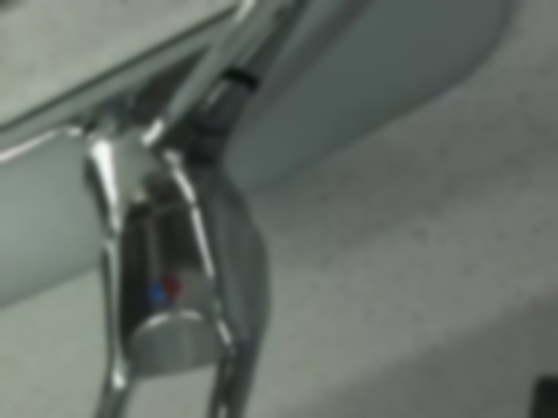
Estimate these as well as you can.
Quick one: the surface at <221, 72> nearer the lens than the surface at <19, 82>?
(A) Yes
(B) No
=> A
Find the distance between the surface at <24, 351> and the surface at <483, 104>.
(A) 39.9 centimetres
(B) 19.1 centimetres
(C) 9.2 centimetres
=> B
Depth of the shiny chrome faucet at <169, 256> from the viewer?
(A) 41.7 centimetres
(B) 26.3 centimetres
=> B
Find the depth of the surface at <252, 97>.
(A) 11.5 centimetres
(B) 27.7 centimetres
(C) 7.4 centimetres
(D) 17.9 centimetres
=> B
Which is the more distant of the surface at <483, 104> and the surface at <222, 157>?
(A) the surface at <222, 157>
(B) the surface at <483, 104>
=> B
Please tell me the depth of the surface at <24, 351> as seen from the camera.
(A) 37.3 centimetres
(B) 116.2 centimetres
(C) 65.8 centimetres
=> A
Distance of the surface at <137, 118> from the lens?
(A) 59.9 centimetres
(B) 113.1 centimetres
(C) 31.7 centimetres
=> C
